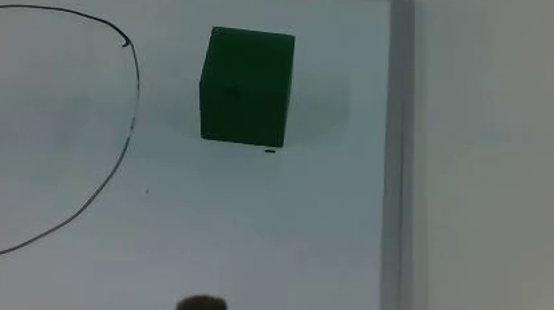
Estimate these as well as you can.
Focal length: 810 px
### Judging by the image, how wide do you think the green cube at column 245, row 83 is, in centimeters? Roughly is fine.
5

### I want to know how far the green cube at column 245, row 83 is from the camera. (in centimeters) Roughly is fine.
45

